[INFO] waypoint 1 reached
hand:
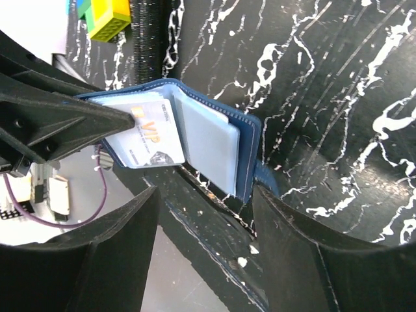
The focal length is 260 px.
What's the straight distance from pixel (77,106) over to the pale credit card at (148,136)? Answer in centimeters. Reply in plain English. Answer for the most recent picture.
A straight line from pixel (77,106) to the pale credit card at (148,136) would be 6.1 cm long.
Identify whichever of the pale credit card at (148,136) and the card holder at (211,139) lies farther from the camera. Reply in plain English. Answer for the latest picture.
Of the pale credit card at (148,136) and the card holder at (211,139), the one with the larger depth is the pale credit card.
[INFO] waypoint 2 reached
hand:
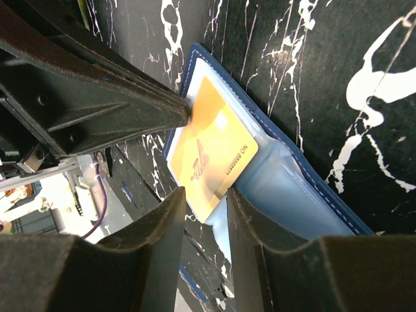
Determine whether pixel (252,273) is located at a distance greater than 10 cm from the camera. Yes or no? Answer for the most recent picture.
no
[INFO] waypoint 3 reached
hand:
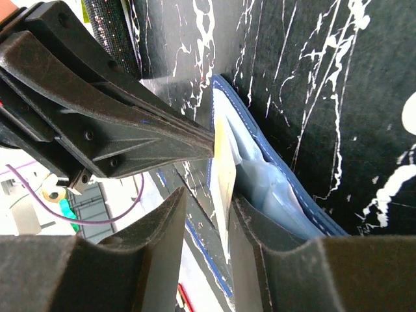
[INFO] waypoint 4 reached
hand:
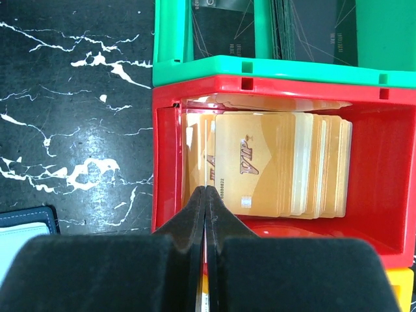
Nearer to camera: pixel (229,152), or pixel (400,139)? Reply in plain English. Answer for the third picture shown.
Checking pixel (229,152) against pixel (400,139), the one with less depth is pixel (400,139).
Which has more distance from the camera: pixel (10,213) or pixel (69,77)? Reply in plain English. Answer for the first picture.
Of pixel (69,77) and pixel (10,213), the one sitting further away is pixel (10,213).
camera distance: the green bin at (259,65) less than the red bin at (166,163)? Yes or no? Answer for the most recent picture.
yes
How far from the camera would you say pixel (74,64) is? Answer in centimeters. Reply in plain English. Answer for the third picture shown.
From where the picture was taken, pixel (74,64) is about 14.0 cm away.
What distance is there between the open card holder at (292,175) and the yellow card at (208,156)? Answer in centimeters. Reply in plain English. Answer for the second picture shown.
The 3D distance between the open card holder at (292,175) and the yellow card at (208,156) comes to 5.7 cm.
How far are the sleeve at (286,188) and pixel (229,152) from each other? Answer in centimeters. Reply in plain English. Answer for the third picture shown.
The distance separating the sleeve at (286,188) and pixel (229,152) is roughly 3.5 cm.
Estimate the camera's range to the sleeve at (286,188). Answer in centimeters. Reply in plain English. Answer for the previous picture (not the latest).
The picture puts the sleeve at (286,188) at a depth of 11.3 cm.
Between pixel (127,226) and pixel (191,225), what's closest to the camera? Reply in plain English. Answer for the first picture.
Pixel (127,226) and pixel (191,225) differ in depth, and the closer of them is pixel (127,226).
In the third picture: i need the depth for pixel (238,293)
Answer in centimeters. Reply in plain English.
Pixel (238,293) has a depth from the camera of 9.4 cm.
